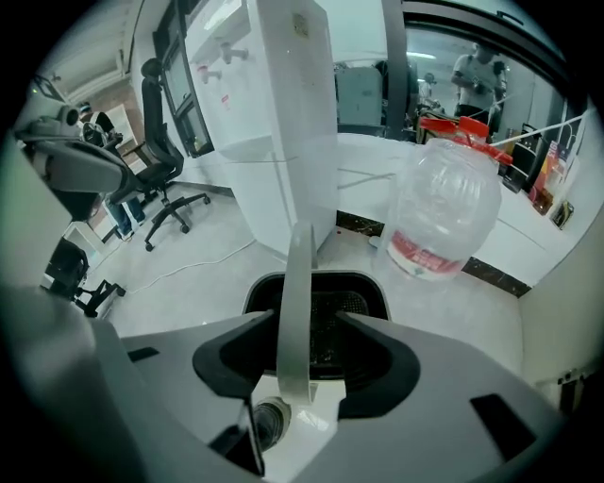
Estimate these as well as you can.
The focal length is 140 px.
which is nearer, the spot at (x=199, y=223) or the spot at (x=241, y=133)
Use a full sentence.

The spot at (x=199, y=223) and the spot at (x=241, y=133) differ in depth, and the closer of them is the spot at (x=241, y=133).

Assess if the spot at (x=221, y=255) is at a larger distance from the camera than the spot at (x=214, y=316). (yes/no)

Yes.

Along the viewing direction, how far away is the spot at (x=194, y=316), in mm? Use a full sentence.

In camera coordinates, the spot at (x=194, y=316) has a depth of 453 mm.

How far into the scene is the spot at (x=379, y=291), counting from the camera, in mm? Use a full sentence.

The depth at the spot at (x=379, y=291) is 255 mm.

